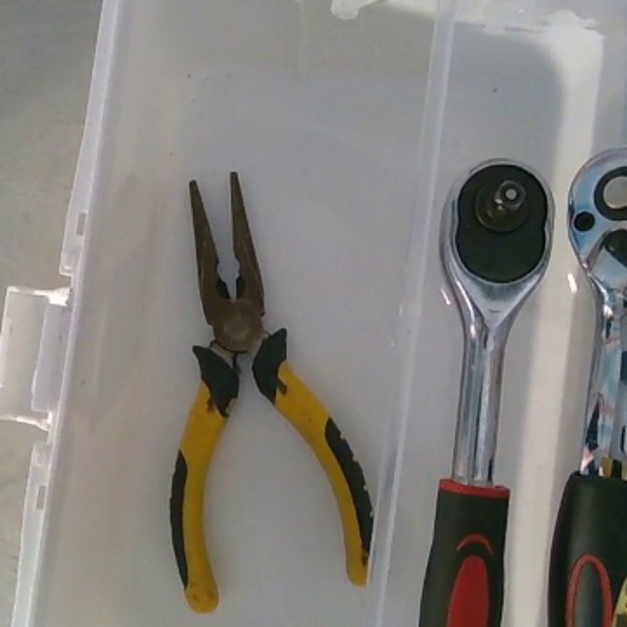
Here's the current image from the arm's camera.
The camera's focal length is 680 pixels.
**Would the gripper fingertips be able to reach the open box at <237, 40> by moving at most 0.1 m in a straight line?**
No

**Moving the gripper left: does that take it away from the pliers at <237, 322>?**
No

